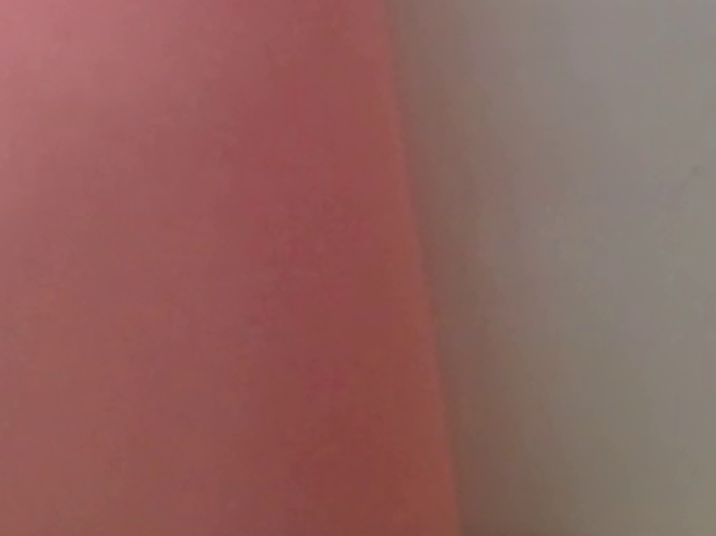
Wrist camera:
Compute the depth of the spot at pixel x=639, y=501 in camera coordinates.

9 cm from the camera.

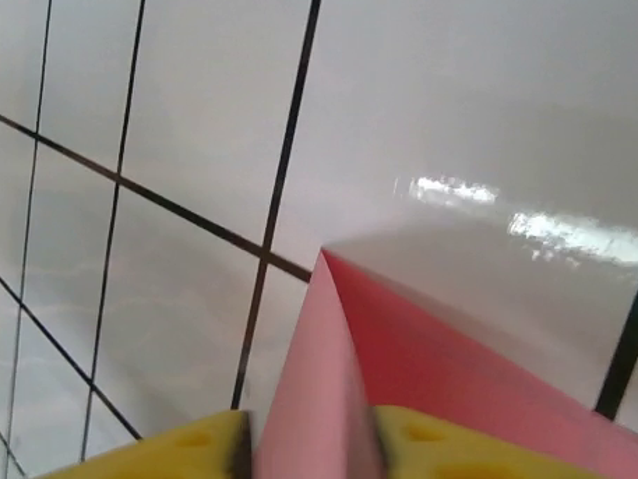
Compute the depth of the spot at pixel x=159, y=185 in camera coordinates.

21 cm from the camera.

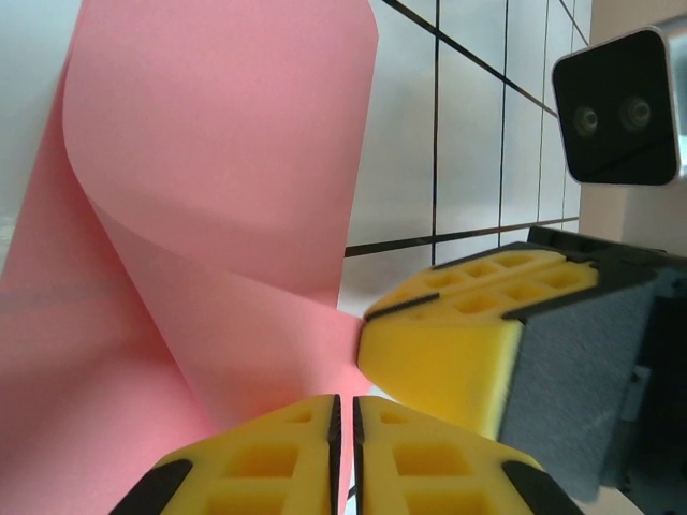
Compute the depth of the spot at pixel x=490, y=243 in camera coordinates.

28 cm from the camera.

